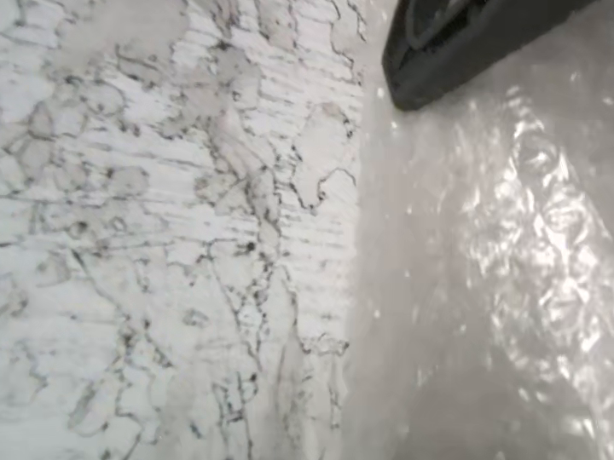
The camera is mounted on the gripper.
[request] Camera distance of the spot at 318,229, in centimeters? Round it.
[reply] 16 centimeters
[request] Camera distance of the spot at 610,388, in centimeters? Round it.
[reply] 10 centimeters
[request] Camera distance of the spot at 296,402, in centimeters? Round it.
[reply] 15 centimeters
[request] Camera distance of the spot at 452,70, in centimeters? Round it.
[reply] 11 centimeters
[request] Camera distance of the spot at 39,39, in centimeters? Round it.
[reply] 14 centimeters
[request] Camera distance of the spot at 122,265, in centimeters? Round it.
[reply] 14 centimeters
